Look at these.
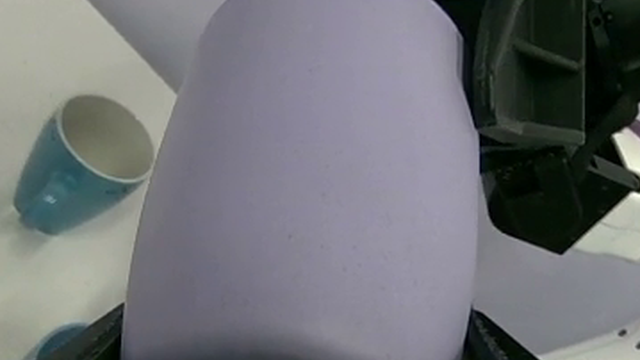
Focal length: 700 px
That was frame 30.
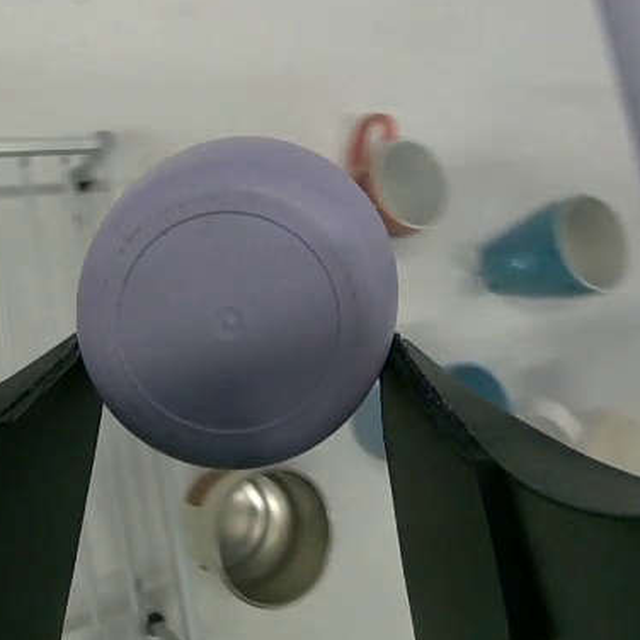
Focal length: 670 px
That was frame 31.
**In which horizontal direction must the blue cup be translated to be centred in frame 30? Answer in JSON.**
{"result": "right"}

